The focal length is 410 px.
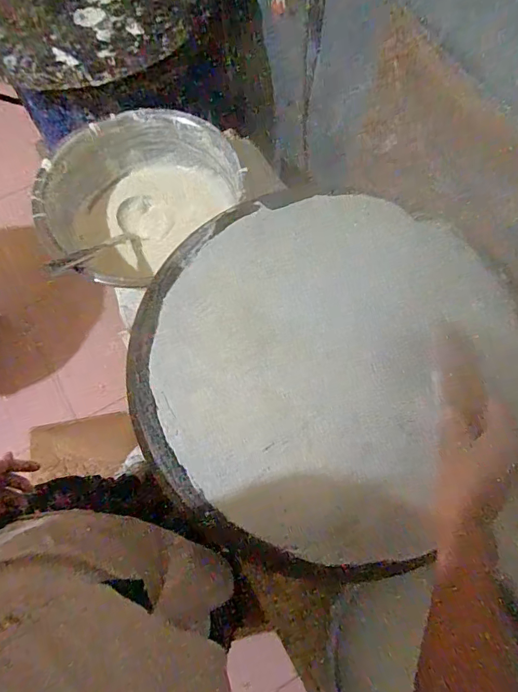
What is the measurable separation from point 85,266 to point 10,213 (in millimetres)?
1611

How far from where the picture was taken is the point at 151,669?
1.063ft

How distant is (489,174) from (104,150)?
0.79 m

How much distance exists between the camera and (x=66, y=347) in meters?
1.56

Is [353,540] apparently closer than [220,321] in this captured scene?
Yes

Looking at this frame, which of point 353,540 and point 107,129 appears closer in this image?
point 353,540

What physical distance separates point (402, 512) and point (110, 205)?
0.88 metres

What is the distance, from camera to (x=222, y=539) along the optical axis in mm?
491

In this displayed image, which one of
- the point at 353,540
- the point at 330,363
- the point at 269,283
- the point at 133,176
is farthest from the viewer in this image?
the point at 133,176

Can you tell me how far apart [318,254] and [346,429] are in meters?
0.25

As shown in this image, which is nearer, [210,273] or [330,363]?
[330,363]

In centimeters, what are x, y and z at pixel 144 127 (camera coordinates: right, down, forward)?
(-24.7, -47.6, 94.7)

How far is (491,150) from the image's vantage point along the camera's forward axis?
606 mm

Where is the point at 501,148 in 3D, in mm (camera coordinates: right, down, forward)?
(355, -286, 599)

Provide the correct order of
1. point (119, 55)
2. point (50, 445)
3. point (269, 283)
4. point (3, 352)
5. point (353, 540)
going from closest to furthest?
point (353, 540) → point (269, 283) → point (119, 55) → point (50, 445) → point (3, 352)

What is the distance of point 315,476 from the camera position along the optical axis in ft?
1.64

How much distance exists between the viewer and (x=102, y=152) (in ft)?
3.16

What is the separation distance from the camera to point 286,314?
57.3cm

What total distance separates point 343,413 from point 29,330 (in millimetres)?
1457

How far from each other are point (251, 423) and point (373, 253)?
0.29 meters

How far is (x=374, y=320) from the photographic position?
54.6cm

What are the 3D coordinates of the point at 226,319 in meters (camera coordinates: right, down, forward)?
(-0.044, -0.036, 0.584)

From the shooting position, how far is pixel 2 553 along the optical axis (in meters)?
0.41
